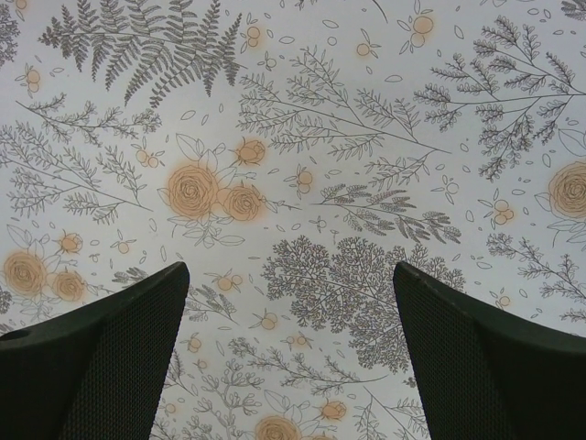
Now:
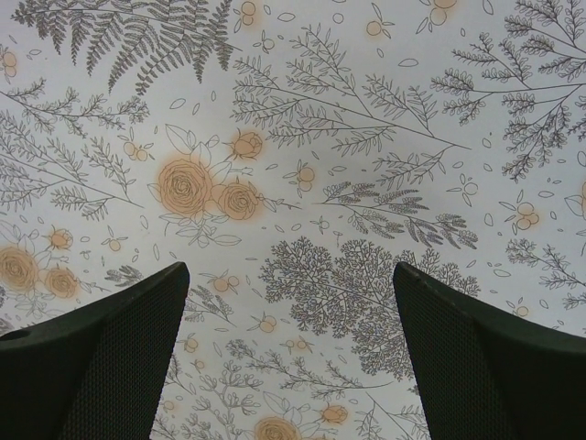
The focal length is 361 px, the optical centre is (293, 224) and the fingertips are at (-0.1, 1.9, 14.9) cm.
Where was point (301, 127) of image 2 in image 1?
[300, 135]
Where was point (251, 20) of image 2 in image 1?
[256, 42]
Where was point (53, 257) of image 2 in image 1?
[62, 260]
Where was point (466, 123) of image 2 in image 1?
[445, 130]
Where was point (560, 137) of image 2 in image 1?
[527, 142]
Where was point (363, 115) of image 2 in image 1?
[356, 124]
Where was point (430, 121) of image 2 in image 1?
[414, 129]
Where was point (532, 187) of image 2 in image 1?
[506, 186]
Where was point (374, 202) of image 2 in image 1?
[366, 202]
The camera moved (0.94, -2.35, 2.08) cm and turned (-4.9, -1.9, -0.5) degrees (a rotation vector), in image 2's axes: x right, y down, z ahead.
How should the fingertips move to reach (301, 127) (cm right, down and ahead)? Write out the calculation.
Same point in image 1: (300, 135)
Lens distortion: small
With the camera's turn undone = (300, 135) rotated by (4.9, 1.9, 0.5) degrees = (313, 101)
Parallax in y = 101 − 127 = -26 px
Pixels from centre = 101 − 224 = -123 px
Depth = (focal length × move down − pixels from centre × move ahead) / parallax = (361 × (-2.35) − (-123) × 2.08) / (-26) = (-848.35 − (-255.84)) / (-26) = -592.51 / (-26) = 22.8 cm
Right of the camera = (x − centre x) × depth / focal length = (301 − 293) × 22.8 / 361 = 0.5 cm
Down from the camera = (y − centre y) × depth / focal length = (127 − 224) × 22.8 / 361 = -6.1 cm
Offset = (right, down, depth) − fingertips = (0.5, -6.1, 22.8) − (-0.1, 1.9, 14.9) = (0.6, -8.0, 7.9) cm
Between the fingers? no
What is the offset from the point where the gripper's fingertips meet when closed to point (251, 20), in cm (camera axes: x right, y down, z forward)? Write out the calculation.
Same point in image 1: (256, 42)
Lens distortion: small
With the camera's turn undone = (256, 42) rotated by (4.9, 1.9, 0.5) degrees = (268, 2)
Parallax in y = 2 − 20 = -18 px
Pixels from centre = 2 − 224 = -222 px
Depth = (focal length × move down − pixels from centre × move ahead) / parallax = (361 × (-2.35) − (-222) × 2.08) / (-18) = (-848.35 − (-461.76)) / (-18) = -386.59 / (-18) = 21.5 cm
Right of the camera = (x − centre x) × depth / focal length = (251 − 293) × 21.5 / 361 = -2.5 cm
Down from the camera = (y − centre y) × depth / focal length = (20 − 224) × 21.5 / 361 = -12.1 cm
Offset = (right, down, depth) − fingertips = (-2.5, -12.1, 21.5) − (-0.1, 1.9, 14.9) = (-2.4, -14.0, 6.6) cm
Between the fingers? no
